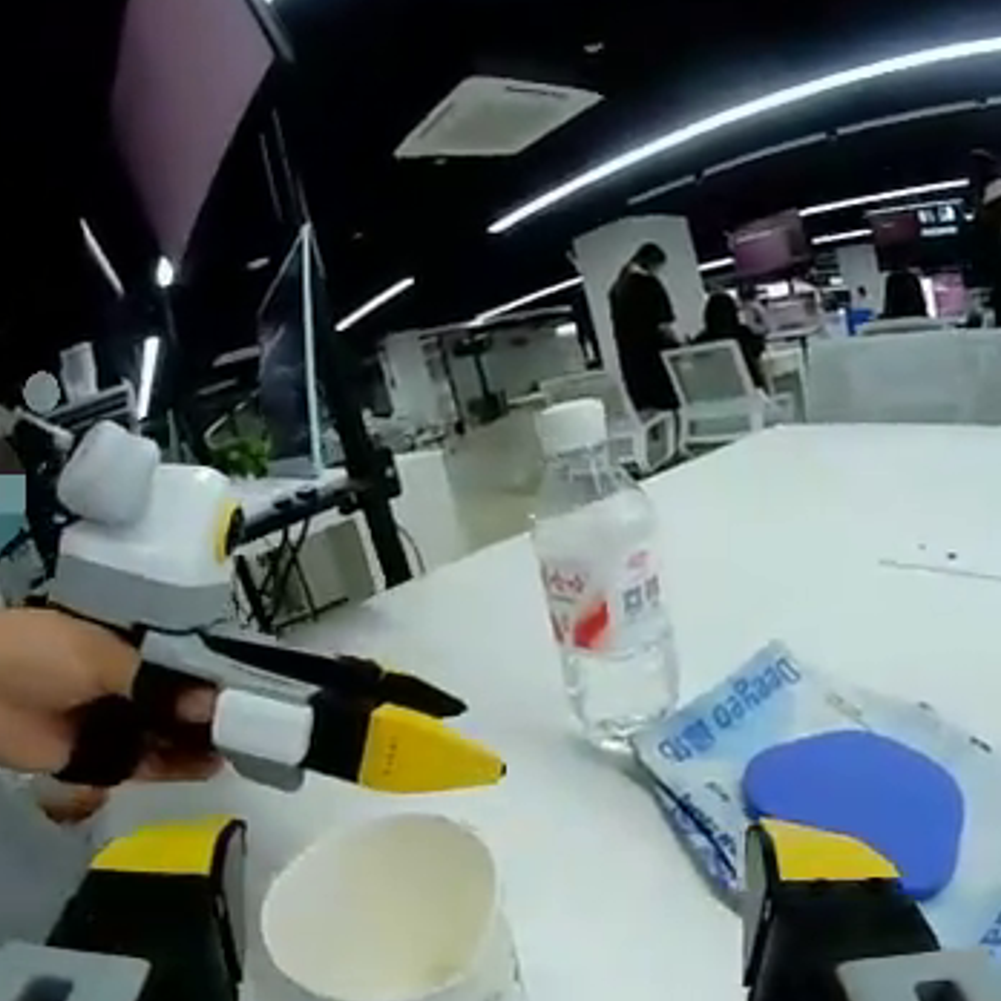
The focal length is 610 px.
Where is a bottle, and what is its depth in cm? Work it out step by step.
Pixel: (599, 596)
Edges: (543, 585), (656, 562)
Span in pixels = √((656 - 543)² + (585 - 562)²) = 115 px
True span ≈ 5.5 cm
Depth = focal length × true span / span in pixels = 610 × 5.5 / 115 = 29.2 cm
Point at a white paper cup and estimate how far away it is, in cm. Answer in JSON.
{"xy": [386, 944], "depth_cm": 16.1}
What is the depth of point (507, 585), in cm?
60.9
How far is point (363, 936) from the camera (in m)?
0.159
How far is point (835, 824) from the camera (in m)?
0.195
